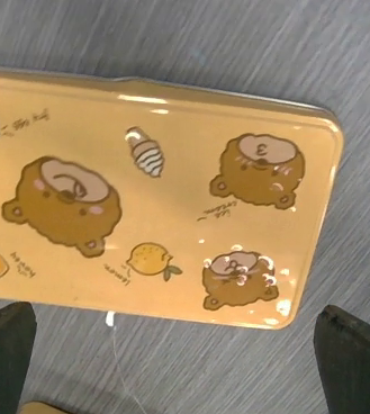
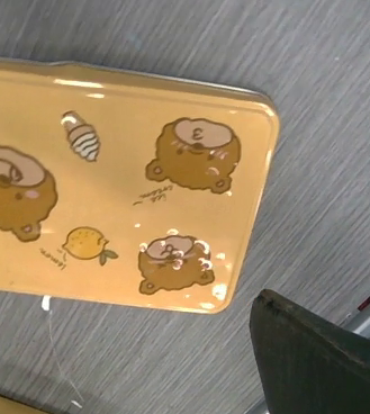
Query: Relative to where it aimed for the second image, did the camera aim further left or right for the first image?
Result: Left
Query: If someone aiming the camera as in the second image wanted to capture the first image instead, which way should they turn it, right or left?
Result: Left
